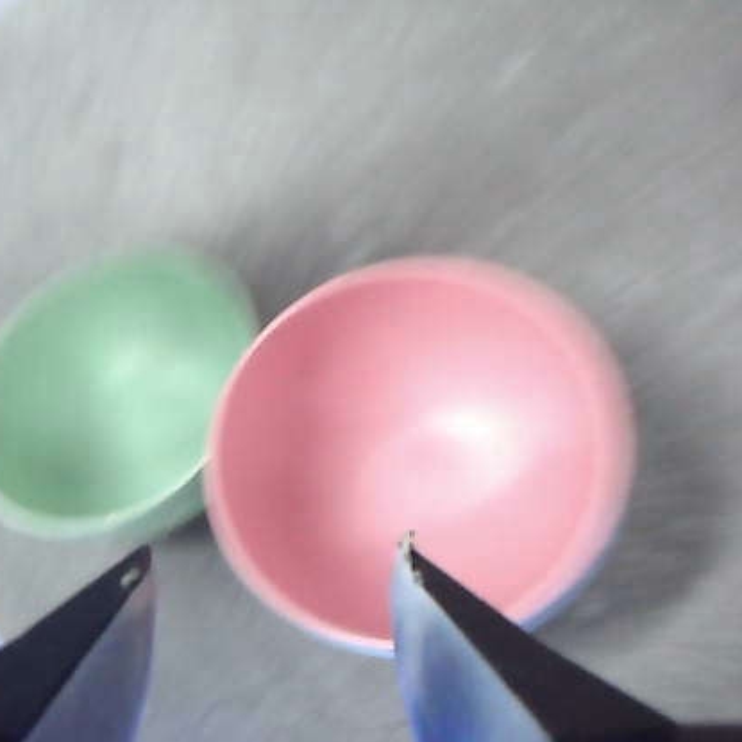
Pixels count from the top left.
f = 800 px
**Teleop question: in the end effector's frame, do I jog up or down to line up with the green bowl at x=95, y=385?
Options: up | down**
down

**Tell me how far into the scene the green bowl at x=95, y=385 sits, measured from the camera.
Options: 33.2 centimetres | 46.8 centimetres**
46.8 centimetres

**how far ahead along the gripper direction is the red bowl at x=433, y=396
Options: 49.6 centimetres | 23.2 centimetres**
23.2 centimetres

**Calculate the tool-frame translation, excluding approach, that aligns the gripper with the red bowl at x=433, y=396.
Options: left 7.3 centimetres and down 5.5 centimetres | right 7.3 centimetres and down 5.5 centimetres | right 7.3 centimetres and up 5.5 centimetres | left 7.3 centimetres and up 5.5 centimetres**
right 7.3 centimetres and down 5.5 centimetres

